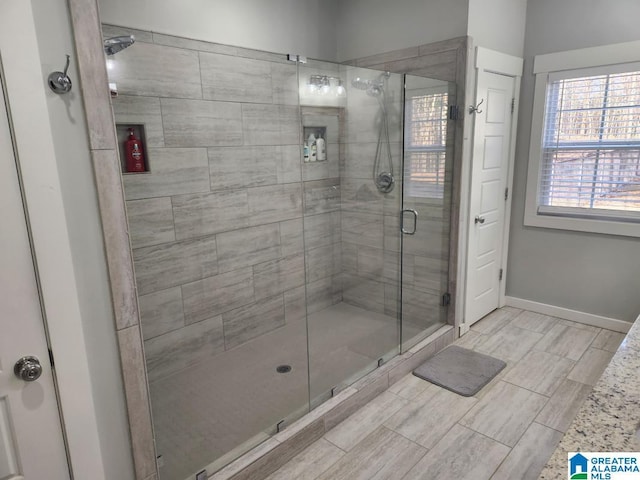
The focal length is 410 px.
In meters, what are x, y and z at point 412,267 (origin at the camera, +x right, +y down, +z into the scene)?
(0.76, 0.23, 3.40)

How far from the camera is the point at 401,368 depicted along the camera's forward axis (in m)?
2.88

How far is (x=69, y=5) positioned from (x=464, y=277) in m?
3.08

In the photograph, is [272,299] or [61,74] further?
[272,299]

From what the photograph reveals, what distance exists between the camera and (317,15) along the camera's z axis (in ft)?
11.4

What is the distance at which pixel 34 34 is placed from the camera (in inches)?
45.1

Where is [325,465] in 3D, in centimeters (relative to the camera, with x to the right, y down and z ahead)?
(3, 115, 210)

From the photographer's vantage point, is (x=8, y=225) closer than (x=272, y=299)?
Yes

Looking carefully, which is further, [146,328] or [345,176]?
[345,176]

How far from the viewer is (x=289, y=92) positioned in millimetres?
3215

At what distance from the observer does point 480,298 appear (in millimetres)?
3645

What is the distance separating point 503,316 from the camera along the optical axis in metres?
3.78

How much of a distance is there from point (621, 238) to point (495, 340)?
4.15ft

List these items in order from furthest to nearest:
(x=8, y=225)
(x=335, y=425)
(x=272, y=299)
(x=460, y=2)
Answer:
(x=272, y=299), (x=460, y=2), (x=335, y=425), (x=8, y=225)

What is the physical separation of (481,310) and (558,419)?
1.37 m

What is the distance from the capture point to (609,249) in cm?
332

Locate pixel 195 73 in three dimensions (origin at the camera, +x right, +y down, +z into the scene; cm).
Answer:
(-80, -108, 267)

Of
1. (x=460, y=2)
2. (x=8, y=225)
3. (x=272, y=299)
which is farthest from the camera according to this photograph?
(x=272, y=299)

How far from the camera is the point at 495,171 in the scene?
3.50 m

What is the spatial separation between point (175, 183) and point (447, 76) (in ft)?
6.96

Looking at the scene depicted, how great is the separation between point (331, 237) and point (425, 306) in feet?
3.27

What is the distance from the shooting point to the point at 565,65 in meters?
3.27

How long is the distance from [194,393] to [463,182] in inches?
96.7
